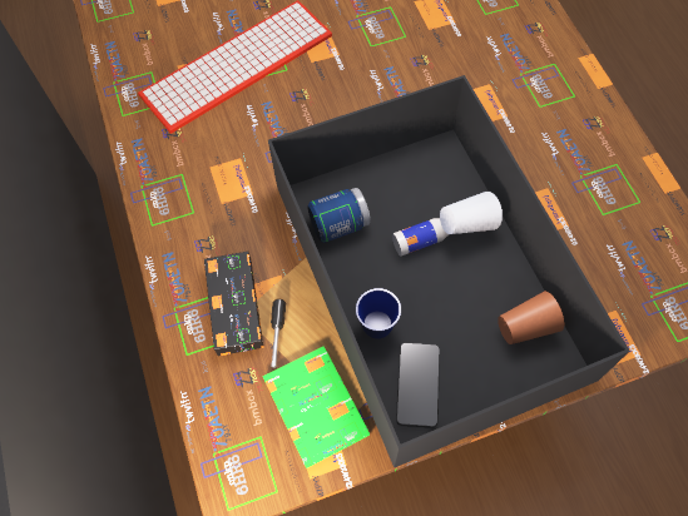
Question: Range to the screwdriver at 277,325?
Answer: It's about 4.3 feet away.

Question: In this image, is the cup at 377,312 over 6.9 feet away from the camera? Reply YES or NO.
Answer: NO.

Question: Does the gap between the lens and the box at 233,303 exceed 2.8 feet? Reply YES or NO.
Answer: YES.

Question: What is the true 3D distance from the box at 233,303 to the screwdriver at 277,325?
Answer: It's about 0.3 feet.

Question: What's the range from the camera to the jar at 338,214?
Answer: Looks like 4.4 feet.

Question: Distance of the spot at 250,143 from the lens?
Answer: 5.0 feet or so.

